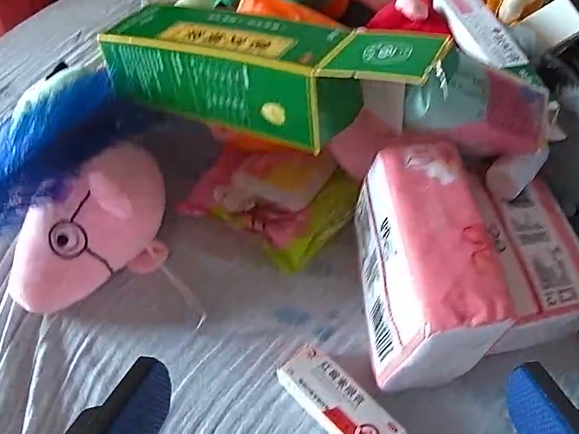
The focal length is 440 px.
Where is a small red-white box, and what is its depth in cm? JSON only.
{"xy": [346, 409], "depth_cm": 21.3}
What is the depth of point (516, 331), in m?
0.213
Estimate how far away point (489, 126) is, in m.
0.209
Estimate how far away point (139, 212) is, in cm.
24.9
